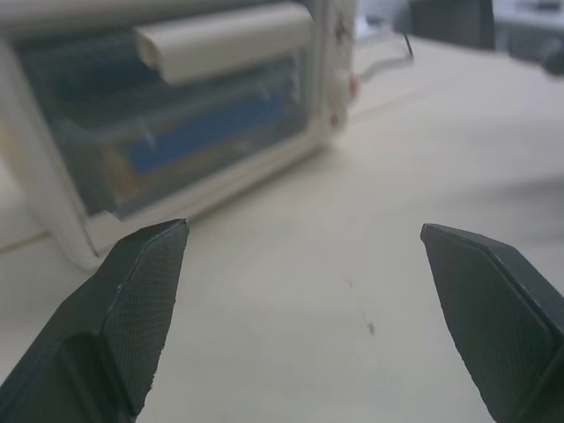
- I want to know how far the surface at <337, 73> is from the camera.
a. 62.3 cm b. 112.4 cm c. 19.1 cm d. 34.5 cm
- d
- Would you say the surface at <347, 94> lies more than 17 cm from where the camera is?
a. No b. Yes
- b
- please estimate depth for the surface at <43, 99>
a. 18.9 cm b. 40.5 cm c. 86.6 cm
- a
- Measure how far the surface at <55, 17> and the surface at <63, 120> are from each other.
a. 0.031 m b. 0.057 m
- b
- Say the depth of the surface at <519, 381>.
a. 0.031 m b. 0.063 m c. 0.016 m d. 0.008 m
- b
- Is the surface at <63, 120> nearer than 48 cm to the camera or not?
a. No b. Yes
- b
